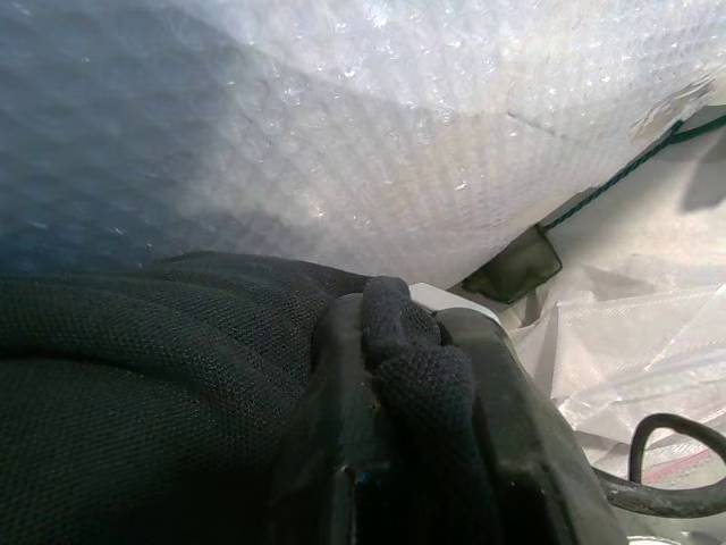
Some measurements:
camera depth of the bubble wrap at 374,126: 13.1 centimeters
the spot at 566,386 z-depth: 41.4 centimeters
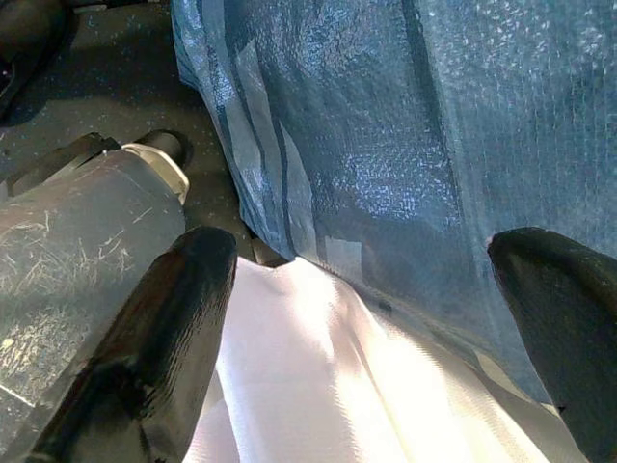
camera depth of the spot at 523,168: 13.4 centimeters
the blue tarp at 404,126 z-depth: 16.7 centimeters
